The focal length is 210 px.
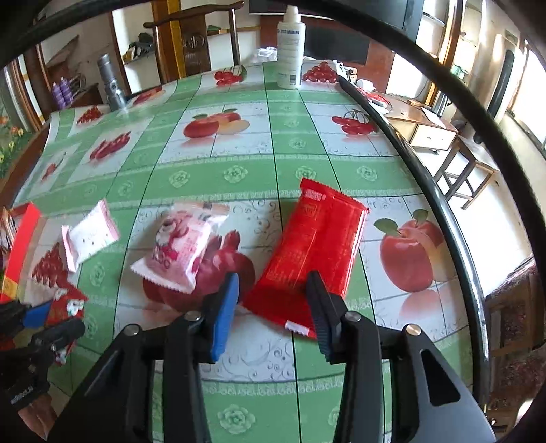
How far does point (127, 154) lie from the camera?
0.742ft

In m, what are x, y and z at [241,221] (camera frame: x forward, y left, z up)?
(0.166, 0.023, 0.003)

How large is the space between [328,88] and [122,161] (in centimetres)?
37.6

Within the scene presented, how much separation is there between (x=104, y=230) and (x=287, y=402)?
0.20 m

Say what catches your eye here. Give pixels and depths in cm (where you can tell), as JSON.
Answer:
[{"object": "pink printed packet", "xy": [181, 245], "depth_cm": 12.9}, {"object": "white pump bottle", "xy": [290, 48], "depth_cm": 25.4}, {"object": "wooden chair", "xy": [195, 41]}, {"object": "large red packet", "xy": [314, 252], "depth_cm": 13.1}]

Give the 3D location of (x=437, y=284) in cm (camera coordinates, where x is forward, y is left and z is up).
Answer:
(12.9, -14.0, -5.0)

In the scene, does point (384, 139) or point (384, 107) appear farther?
point (384, 107)

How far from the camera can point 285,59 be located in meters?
0.28

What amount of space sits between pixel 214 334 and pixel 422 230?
0.19 meters

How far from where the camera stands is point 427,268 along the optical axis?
13.8cm

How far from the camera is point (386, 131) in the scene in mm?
236

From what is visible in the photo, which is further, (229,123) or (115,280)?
(229,123)

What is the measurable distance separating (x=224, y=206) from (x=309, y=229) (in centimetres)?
7.1

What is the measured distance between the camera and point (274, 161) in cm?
20.5

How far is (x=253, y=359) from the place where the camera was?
0.362 ft

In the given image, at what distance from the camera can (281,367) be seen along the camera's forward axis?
107 millimetres

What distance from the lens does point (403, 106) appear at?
4.120ft

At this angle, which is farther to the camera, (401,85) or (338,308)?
(401,85)
